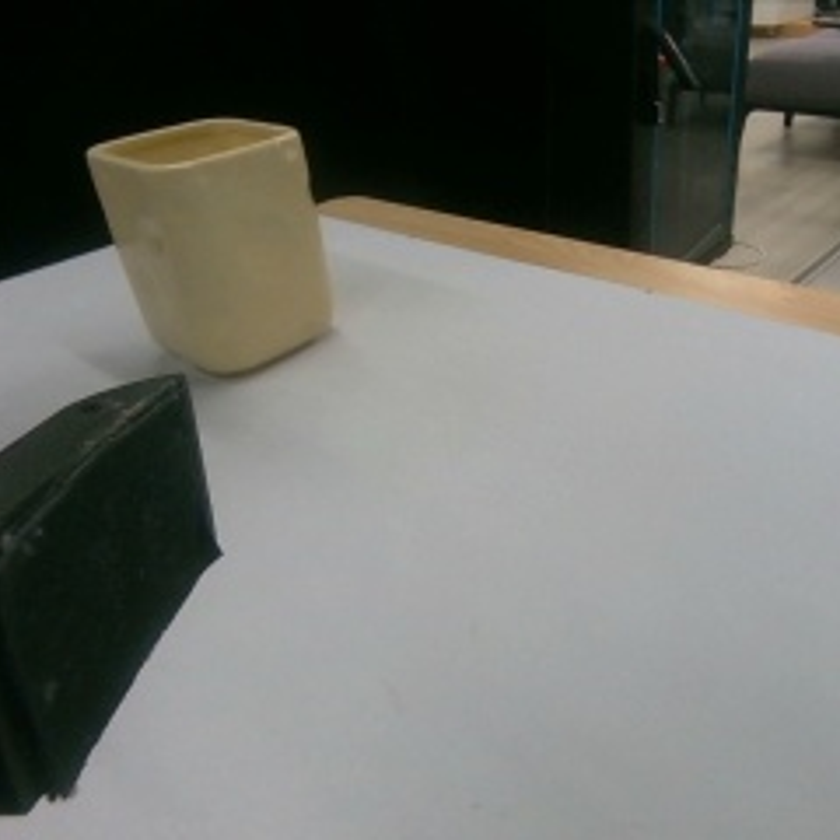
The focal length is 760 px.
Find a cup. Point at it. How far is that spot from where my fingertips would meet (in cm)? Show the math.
Where the fingertips would meet: at (590, 464), depth ~ 11.2 cm
Cup: at (201, 183), depth ~ 34.1 cm
Ahead = object depth - fingertip depth = 34.1 - 11.2 = 22.9 cm
Right of the fingertips ~ -15.7 cm
Down from the fingertips ~ -11.3 cm
Distance = sqrt(ahead**2 + right**2 + down**2) = sqrt(22.9**2 + (-15.7)**2 + (-11.3)**2) = 30.0 cm
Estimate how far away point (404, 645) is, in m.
0.243
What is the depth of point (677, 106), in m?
1.724
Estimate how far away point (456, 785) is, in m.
0.202
